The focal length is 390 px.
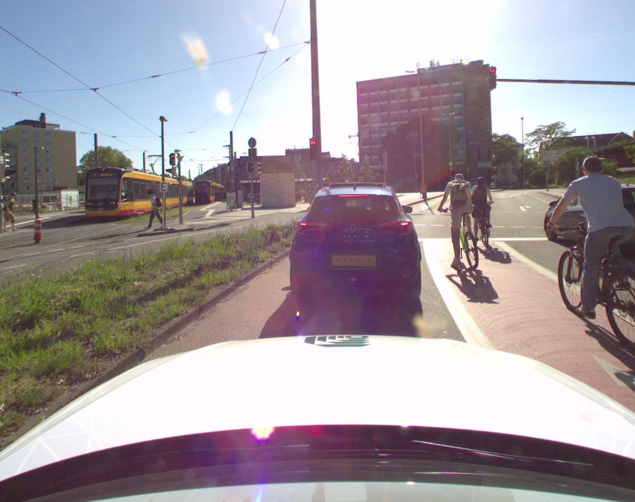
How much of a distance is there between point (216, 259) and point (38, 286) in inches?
98.1

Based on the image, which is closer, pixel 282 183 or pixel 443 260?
pixel 443 260

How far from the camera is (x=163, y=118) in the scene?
52.1 feet

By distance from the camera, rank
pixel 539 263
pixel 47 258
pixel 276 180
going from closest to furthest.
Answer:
pixel 539 263
pixel 47 258
pixel 276 180

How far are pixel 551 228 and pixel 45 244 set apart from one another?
15.4 metres

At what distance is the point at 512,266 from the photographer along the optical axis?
7373 mm

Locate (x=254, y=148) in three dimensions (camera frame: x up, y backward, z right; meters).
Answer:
(5.79, -22.05, -3.61)

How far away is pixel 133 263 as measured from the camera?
7.19 metres

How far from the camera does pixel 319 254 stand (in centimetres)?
518

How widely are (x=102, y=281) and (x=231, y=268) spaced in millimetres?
2067

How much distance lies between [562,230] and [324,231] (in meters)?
2.82

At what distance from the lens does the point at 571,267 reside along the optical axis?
4.72 metres

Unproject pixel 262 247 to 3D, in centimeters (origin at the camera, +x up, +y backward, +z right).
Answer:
(11, -899, -124)

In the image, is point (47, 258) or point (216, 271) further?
point (47, 258)

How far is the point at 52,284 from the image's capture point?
578 centimetres

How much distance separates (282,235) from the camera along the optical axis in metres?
10.5

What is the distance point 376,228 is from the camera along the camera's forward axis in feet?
16.5

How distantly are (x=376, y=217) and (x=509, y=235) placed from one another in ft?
26.7

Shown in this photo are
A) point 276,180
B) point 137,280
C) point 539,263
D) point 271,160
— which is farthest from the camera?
point 271,160

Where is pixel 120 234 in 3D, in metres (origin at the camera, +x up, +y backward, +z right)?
(0.76, -16.70, -8.14)

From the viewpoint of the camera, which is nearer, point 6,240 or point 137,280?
point 137,280

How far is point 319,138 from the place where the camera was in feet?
46.3

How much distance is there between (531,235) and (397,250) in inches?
322
